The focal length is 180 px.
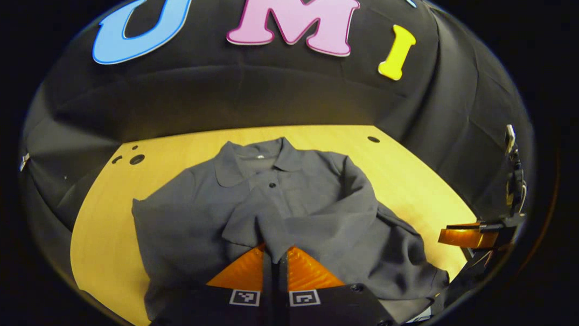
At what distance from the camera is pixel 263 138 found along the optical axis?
52.7 cm

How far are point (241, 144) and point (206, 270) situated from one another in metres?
0.395

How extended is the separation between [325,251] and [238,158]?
308 millimetres

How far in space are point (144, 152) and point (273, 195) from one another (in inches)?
17.45

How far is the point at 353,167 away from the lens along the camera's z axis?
383mm

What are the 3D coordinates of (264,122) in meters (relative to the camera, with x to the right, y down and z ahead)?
(-0.083, -0.157, 0.569)

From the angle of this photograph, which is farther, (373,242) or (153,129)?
(153,129)

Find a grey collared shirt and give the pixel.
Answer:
(298, 208)

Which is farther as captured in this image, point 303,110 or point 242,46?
point 303,110

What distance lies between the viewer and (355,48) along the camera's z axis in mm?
402

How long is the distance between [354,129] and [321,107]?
8.02 inches

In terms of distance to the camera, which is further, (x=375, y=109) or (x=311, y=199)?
(x=375, y=109)

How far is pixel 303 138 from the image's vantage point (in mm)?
554

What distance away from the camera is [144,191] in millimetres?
286

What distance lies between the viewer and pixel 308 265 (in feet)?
0.316

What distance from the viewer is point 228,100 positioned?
1.490 feet

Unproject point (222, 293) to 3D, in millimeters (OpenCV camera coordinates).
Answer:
(-31, 72, 56)

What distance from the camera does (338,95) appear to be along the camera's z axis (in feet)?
1.785
